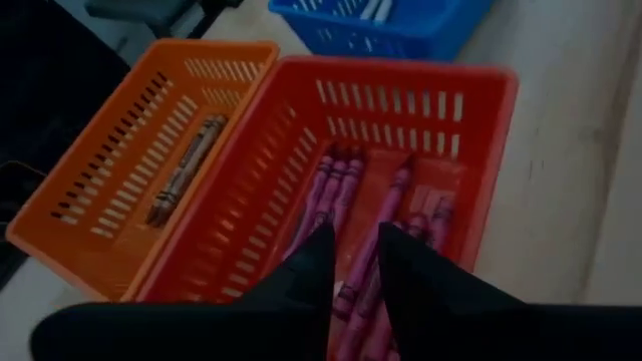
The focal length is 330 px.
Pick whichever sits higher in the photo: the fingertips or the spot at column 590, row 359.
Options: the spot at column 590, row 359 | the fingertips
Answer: the fingertips
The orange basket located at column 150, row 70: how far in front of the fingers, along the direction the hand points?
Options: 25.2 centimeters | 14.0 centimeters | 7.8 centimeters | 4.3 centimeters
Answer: 14.0 centimeters
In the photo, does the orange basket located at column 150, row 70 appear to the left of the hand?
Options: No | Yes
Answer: Yes
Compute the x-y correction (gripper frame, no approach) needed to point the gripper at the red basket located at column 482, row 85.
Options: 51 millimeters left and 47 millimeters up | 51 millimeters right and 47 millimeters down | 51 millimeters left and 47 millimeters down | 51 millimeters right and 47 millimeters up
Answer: 51 millimeters right and 47 millimeters up
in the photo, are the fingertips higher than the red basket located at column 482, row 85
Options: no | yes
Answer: no
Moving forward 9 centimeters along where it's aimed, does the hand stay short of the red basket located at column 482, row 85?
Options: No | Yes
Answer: No
